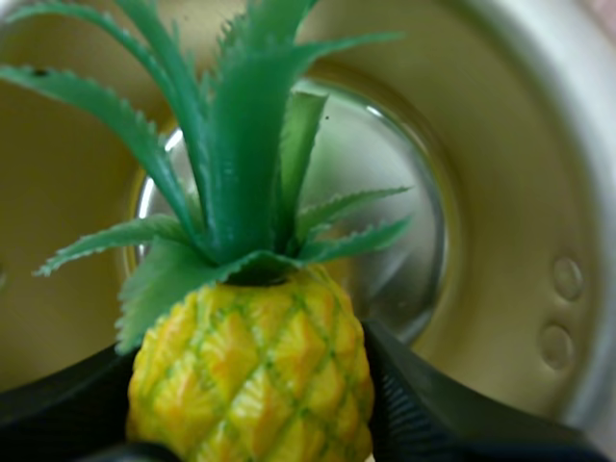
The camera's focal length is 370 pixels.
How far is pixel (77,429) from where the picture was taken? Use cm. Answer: 7.3 centimeters.
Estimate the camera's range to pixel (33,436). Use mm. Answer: 63 millimeters.
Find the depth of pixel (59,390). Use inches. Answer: 2.8 inches.
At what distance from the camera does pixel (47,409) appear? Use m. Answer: 0.065 meters.
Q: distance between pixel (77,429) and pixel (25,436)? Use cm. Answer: 1.2 centimeters.
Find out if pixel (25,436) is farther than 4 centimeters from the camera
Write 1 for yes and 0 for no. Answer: 1
